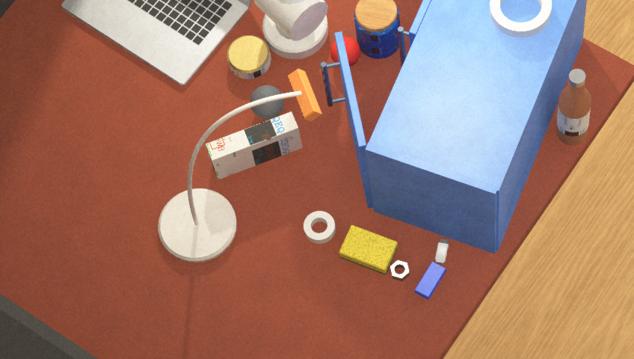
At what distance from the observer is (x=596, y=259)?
14.321ft

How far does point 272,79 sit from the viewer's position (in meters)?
3.672

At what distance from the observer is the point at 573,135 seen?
138.60 inches

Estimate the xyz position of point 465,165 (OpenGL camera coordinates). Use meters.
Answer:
(0.260, 0.024, -3.255)

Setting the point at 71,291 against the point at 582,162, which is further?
the point at 582,162

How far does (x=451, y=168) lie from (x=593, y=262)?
1201 millimetres

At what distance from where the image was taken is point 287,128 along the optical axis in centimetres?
352.5

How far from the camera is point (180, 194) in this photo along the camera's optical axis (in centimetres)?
356.8

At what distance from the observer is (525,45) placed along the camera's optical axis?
3342mm

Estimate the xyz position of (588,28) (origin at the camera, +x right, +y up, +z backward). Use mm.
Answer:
(676, 376, -4618)

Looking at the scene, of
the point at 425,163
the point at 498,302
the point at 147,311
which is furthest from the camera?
the point at 498,302

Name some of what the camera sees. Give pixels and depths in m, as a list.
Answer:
- nut (397, 265): 3.476 m

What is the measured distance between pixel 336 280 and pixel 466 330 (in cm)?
90.4

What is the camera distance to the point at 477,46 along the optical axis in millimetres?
3349

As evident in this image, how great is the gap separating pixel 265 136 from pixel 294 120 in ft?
0.207

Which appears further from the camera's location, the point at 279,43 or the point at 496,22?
the point at 279,43

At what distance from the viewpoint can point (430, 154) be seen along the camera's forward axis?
3270 mm

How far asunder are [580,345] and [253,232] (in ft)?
3.531
